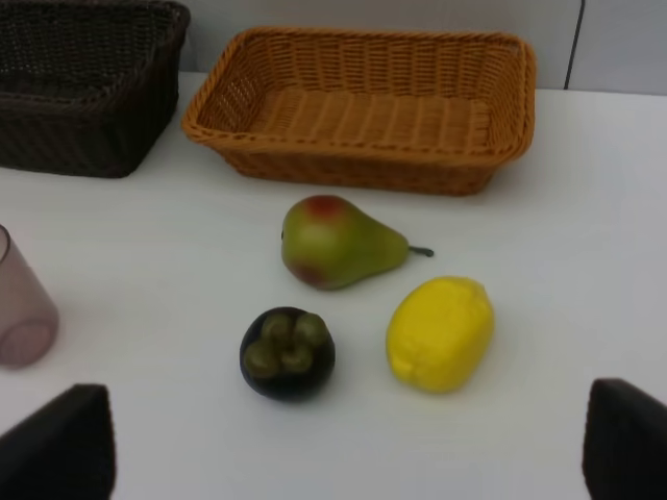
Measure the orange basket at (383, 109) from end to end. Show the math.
Actual span ≈ 29.3 cm
Edges: (189, 106), (534, 116)
Span in pixels = √((534 − 189)² + (116 − 106)²) = 345 px
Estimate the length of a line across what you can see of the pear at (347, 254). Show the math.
Actual span ≈ 6.3 cm
Edges: (327, 288), (370, 217)
Span in pixels = √((370 − 327)² + (288 − 217)²) = 83 px
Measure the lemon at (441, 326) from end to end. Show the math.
Actual span ≈ 8.0 cm
Edges: (418, 386), (462, 277)
Span in pixels = √((462 − 418)² + (386 − 277)²) = 118 px
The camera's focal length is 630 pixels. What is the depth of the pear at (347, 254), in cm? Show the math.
Distance from the camera = focal length × actual span / span in pixels = 630 × 6.3 / 83 = 47.8 cm
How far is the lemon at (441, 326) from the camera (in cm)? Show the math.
Distance from the camera = focal length × actual span / span in pixels = 630 × 8.0 / 118 = 42.7 cm
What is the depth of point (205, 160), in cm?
61.9
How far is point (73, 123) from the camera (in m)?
0.539
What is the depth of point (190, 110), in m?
0.552
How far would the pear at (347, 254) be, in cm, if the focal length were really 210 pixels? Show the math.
Distance from the camera = focal length × actual span / span in pixels = 210 × 6.3 / 83 = 15.9 cm
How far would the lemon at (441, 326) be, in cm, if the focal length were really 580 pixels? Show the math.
Distance from the camera = focal length × actual span / span in pixels = 580 × 8.0 / 118 = 39.3 cm
